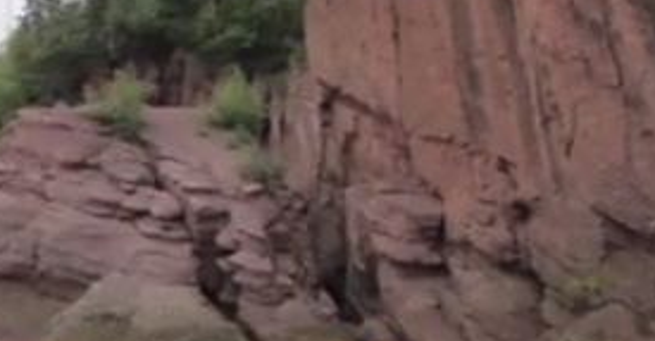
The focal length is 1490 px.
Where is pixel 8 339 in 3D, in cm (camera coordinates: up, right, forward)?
(-417, -787, 3656)

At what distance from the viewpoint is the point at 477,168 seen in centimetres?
3523

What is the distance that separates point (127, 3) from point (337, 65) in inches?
465

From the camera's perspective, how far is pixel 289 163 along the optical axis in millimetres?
42394

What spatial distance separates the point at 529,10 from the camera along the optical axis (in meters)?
33.0

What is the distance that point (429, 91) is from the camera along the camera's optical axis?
3677cm

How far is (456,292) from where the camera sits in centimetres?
3503

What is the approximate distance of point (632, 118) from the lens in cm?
3087

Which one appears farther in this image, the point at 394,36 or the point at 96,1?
the point at 96,1

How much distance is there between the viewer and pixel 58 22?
50.7 metres

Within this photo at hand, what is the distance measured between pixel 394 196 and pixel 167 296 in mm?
6355

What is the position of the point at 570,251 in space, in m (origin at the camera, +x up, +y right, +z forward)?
(-1.72, 5.15, 31.83)

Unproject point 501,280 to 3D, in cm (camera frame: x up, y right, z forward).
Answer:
(-249, 395, 3405)

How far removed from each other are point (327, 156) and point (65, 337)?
10.3m

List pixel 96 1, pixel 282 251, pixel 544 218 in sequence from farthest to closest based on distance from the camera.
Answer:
pixel 96 1 → pixel 282 251 → pixel 544 218

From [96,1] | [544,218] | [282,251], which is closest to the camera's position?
[544,218]

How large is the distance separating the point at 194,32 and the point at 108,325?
16.9 metres

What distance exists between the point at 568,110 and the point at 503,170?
10.0ft

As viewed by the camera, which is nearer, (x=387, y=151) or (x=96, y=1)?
(x=387, y=151)

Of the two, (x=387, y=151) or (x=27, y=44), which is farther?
(x=27, y=44)

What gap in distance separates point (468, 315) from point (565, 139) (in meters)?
4.84

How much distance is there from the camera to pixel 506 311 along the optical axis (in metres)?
33.6

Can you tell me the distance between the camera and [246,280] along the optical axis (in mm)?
37049
